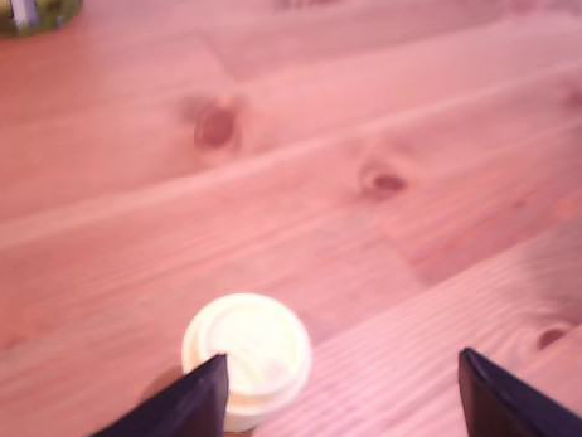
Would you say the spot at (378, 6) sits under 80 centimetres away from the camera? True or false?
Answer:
True.
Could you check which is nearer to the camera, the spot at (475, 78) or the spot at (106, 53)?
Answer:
The spot at (106, 53).
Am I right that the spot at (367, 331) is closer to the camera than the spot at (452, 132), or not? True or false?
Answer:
True.
